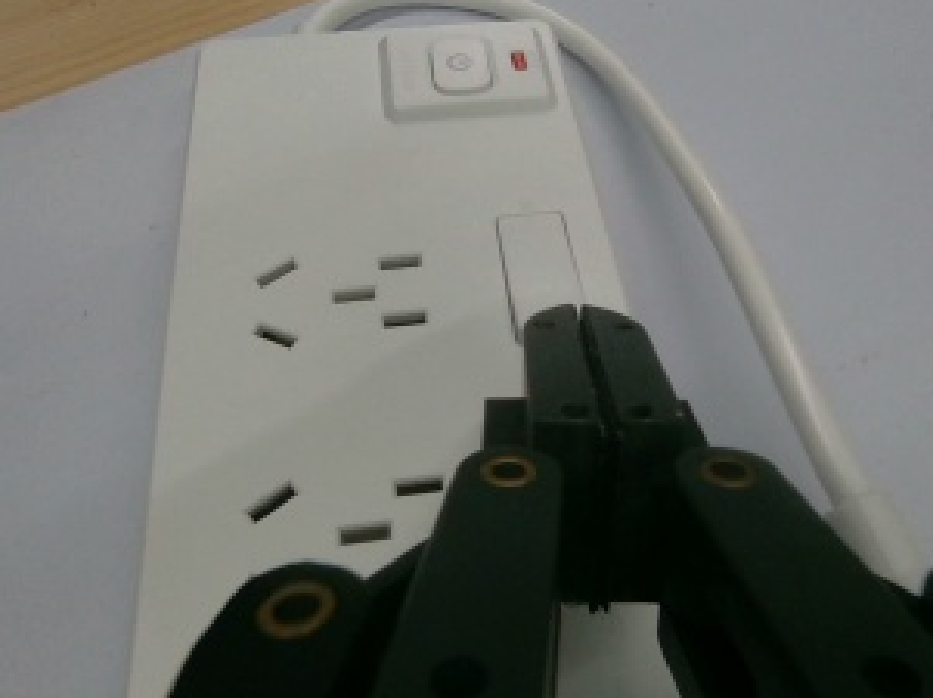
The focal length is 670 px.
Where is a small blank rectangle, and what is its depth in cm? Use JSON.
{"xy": [537, 271], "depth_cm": 13.0}
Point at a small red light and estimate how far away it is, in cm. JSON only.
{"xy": [519, 60], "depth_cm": 15.7}
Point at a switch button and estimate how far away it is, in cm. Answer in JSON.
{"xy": [460, 66], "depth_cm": 15.4}
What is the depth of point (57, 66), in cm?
21.6
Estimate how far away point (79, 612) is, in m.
0.12
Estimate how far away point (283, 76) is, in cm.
15.3
